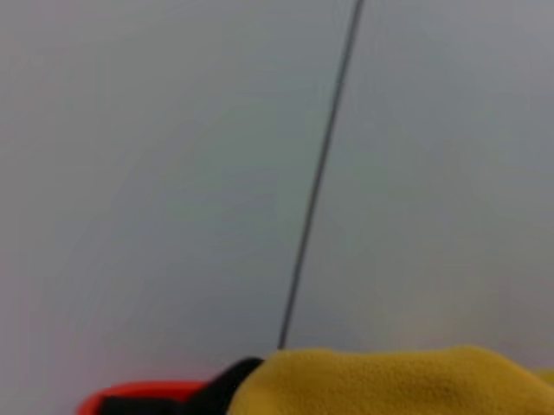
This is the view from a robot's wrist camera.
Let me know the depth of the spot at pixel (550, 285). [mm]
425 mm
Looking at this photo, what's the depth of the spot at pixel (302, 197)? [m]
0.389 m
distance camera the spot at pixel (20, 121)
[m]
0.350 m
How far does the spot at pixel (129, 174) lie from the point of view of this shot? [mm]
368 mm
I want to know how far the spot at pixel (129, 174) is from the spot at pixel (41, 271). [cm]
9.6 cm
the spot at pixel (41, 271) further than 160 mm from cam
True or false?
true
